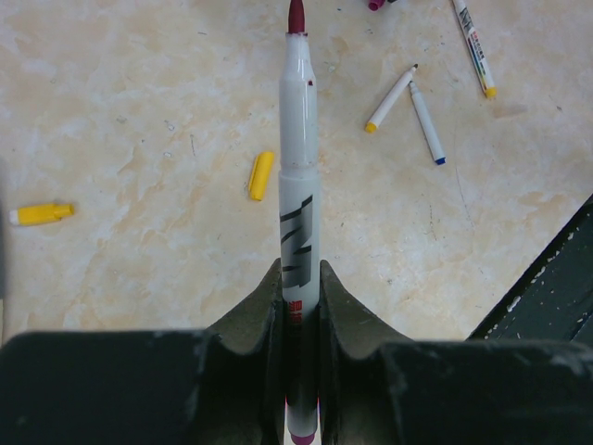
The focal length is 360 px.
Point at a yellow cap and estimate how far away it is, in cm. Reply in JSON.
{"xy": [262, 166], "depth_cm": 30.2}
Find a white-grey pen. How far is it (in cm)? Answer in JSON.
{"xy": [431, 134], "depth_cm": 33.5}
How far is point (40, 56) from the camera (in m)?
0.29
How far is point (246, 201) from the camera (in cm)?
30.5
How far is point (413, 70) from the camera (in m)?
0.34
